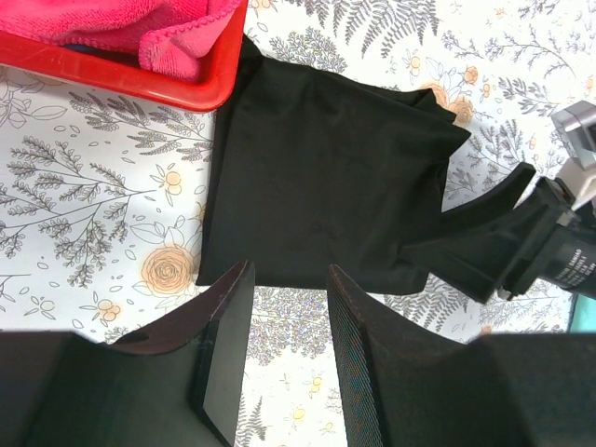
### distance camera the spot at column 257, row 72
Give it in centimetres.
28.0

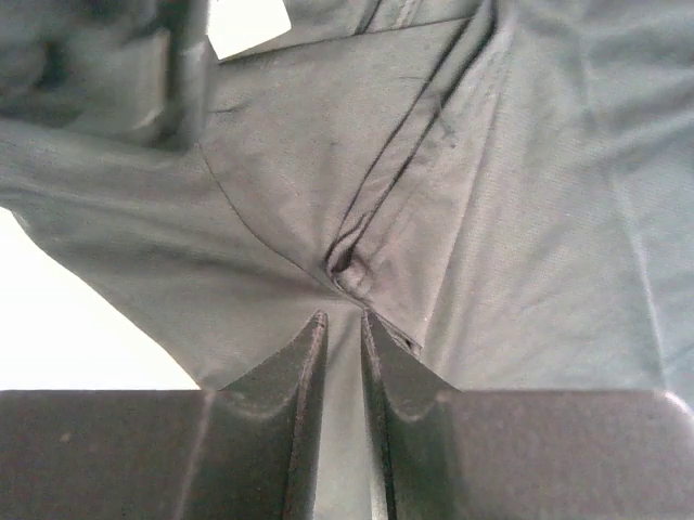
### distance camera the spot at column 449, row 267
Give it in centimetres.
21.6

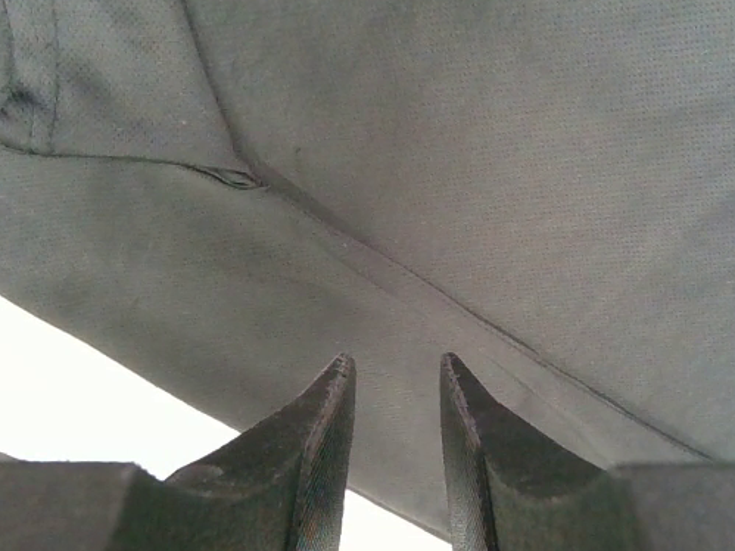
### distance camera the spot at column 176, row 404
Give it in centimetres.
23.8

